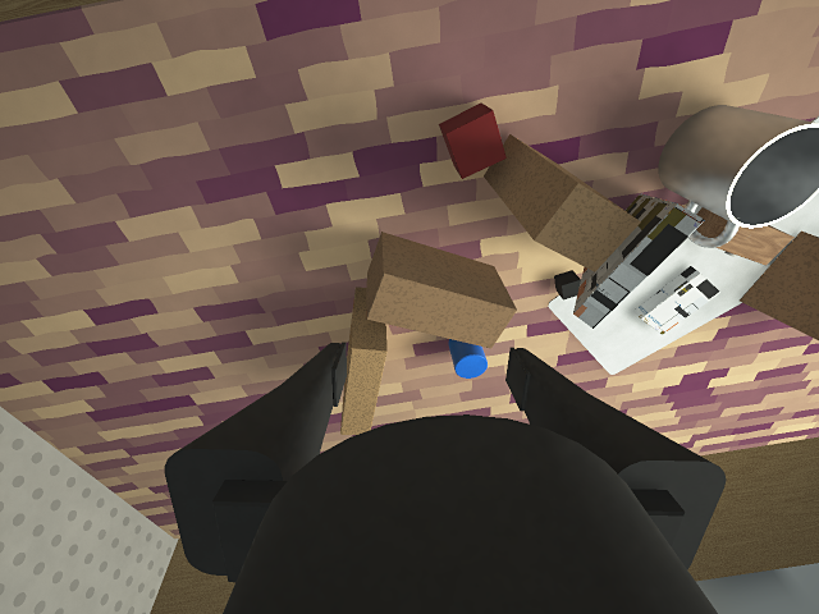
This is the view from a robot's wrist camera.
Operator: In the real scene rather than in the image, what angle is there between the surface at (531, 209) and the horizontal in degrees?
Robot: 90
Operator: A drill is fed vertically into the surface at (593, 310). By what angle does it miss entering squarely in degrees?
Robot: 36
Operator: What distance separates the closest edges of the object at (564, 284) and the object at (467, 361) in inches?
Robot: 5
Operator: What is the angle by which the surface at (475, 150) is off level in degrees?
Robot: 0
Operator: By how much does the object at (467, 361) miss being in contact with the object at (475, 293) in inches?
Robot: 2
